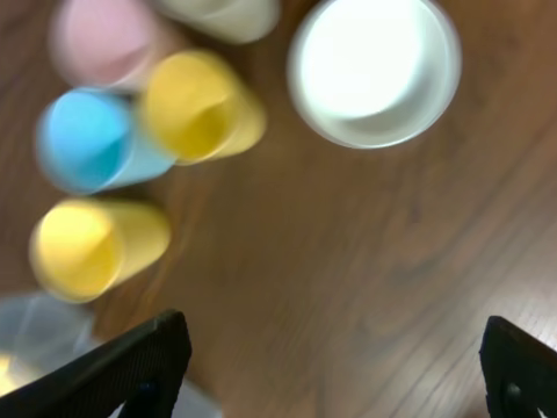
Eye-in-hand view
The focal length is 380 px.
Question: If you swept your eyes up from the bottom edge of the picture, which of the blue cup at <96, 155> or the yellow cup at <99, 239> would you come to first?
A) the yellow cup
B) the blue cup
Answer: A

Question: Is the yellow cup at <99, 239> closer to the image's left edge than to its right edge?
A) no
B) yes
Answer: B

